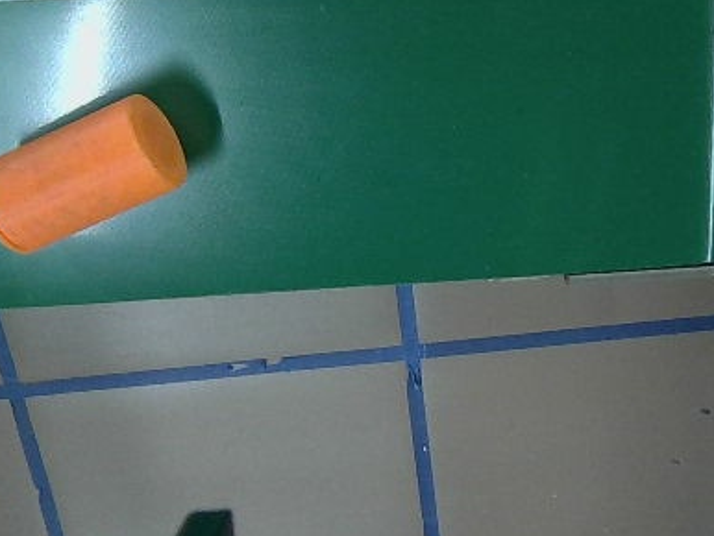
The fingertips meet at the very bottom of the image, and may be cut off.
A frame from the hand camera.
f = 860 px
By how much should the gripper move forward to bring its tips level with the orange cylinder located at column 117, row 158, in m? 0.225 metres
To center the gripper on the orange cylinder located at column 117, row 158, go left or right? left
